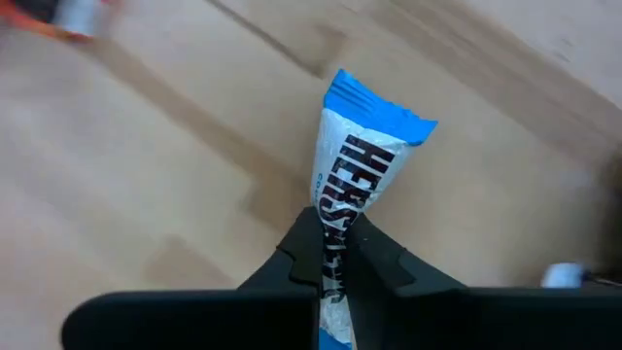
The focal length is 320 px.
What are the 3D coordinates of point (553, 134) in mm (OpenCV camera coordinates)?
(79, -13, 101)

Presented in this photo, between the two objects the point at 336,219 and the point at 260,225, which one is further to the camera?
the point at 260,225

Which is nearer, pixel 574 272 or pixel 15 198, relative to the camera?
pixel 574 272

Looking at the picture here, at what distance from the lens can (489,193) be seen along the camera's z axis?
0.358 ft

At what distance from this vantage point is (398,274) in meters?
0.063

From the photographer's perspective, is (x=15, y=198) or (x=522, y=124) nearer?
(x=522, y=124)

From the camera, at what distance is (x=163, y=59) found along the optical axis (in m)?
0.123

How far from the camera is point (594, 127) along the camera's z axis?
98mm

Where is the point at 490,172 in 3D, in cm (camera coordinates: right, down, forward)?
(6.2, 0.0, 10.7)

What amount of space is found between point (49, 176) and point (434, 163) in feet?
0.564

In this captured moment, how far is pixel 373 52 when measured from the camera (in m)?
0.107

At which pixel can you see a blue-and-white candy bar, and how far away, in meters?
(355,180), 0.091 meters

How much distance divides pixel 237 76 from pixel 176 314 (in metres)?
0.099

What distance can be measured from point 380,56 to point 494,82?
0.037m

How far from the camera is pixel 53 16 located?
11.3cm

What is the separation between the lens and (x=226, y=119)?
4.84 inches

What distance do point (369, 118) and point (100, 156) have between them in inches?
4.75

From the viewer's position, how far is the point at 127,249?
149 millimetres
